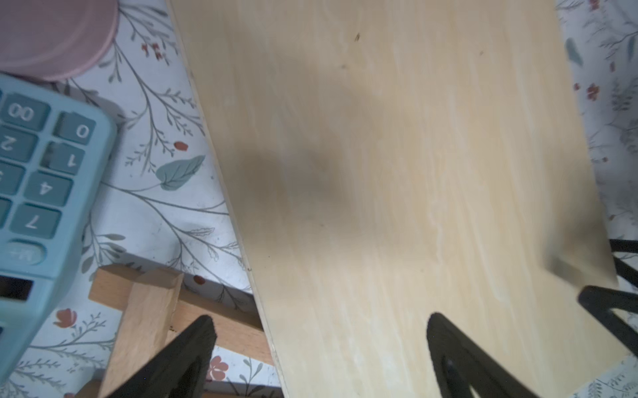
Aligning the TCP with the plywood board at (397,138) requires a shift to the right.
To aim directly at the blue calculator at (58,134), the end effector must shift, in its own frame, up.
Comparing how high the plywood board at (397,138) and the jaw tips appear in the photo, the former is higher.
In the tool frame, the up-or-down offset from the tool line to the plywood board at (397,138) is 5.3 cm up.
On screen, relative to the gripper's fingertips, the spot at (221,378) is lower.
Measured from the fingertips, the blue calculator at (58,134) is 16.9 cm away.
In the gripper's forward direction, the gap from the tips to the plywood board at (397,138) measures 9.3 cm.
